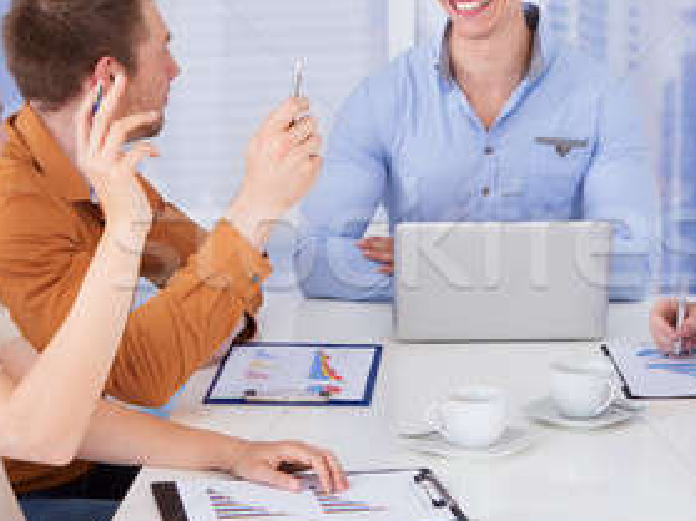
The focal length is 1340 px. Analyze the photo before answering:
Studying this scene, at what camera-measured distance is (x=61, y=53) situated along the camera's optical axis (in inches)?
71.2

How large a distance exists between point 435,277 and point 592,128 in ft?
2.86

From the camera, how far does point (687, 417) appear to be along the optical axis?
4.82ft

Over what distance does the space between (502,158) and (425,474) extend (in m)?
1.32

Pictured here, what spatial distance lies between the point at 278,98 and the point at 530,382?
1.80 metres

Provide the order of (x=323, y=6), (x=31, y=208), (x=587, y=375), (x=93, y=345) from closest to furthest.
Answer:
(x=93, y=345) → (x=587, y=375) → (x=31, y=208) → (x=323, y=6)

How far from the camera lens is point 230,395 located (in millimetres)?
1601

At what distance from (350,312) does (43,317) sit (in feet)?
1.75

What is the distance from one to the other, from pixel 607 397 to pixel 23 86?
0.89 meters

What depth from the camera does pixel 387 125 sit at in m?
2.52

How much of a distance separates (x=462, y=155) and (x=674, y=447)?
48.2 inches

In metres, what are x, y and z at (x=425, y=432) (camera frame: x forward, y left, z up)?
(1.40, -0.08, -0.18)

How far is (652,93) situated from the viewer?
10.4ft

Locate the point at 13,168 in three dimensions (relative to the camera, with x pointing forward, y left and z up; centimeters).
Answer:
(174, 42, 12)

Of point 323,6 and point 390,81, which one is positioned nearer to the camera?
point 390,81

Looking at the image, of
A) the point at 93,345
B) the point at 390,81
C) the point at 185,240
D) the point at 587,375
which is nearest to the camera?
the point at 93,345

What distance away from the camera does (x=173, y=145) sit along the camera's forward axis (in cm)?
330

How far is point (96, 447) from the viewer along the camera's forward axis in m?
1.41

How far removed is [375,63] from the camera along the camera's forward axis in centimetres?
327

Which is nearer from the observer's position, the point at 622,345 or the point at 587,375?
the point at 587,375

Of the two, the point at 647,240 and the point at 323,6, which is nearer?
the point at 647,240

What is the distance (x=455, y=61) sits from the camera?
2.57 m

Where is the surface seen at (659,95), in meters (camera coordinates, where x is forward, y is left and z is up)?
(3.17, -0.75, 0.40)
